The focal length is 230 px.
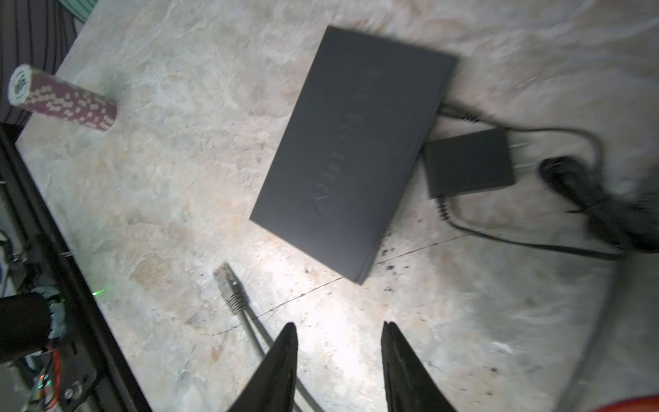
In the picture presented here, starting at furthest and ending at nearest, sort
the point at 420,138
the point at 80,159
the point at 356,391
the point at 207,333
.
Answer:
1. the point at 80,159
2. the point at 207,333
3. the point at 356,391
4. the point at 420,138

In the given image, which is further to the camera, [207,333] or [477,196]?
[207,333]

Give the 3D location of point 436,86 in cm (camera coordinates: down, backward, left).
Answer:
(-7.2, -15.4, -6.5)

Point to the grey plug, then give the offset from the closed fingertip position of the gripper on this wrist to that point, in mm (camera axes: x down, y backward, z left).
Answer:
(228, 288), offset (23, -115, 98)

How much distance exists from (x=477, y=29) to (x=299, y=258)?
0.218 metres

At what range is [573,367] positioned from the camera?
0.467 ft

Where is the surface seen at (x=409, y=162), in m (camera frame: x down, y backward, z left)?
(-0.025, -0.156, -0.048)

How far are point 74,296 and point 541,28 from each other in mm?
517

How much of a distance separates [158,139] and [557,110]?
365 mm

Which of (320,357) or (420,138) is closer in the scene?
(420,138)

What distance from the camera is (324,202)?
17.1 centimetres

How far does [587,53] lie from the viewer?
0.504ft

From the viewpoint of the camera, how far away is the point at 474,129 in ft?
0.557

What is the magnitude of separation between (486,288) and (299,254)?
14.2 cm

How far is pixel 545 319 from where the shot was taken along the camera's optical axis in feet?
0.486

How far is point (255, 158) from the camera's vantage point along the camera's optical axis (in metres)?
0.222

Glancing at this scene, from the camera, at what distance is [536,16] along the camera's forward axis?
164mm

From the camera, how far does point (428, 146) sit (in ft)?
0.501
